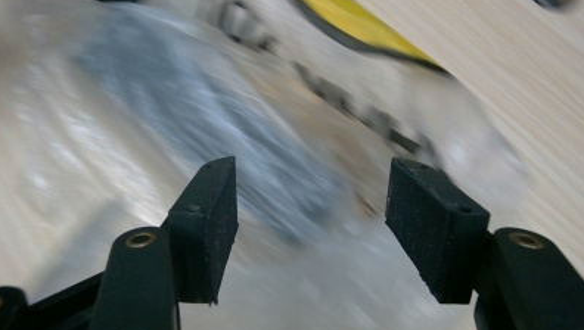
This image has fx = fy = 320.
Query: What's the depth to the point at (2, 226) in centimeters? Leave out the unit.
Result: 21.8
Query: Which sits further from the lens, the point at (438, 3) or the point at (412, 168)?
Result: point at (438, 3)
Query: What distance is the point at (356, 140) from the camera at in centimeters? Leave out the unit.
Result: 24.6
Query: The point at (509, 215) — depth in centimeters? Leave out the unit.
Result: 23.7
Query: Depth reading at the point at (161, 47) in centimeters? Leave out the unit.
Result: 26.0
